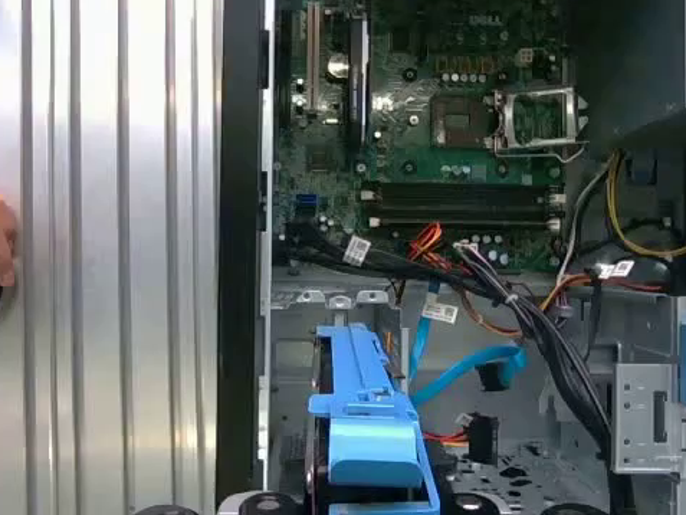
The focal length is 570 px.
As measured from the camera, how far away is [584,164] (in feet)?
1.56

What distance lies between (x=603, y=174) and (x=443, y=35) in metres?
0.17

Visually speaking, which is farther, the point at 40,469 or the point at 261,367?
the point at 40,469

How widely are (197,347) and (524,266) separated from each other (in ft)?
0.90

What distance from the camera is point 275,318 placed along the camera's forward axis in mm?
466

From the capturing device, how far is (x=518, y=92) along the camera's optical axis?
0.45m

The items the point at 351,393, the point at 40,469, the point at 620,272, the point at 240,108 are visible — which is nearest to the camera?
the point at 351,393

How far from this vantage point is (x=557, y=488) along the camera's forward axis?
407 mm

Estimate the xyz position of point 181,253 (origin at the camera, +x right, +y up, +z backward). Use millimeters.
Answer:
(-133, 3, -468)

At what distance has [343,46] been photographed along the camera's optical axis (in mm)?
451

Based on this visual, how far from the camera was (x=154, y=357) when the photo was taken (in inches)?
18.35

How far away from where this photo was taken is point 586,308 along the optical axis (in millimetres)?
426

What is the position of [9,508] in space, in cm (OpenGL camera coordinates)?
(-27.5, -20.7, -45.9)

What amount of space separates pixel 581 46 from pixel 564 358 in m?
0.25

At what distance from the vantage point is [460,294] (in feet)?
1.45

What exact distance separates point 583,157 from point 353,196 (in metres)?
0.19

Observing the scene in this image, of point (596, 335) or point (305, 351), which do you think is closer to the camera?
point (596, 335)

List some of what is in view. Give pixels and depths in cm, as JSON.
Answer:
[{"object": "caddy", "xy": [368, 448], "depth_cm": 11.1}, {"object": "slot floor", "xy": [519, 472], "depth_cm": 43.6}]
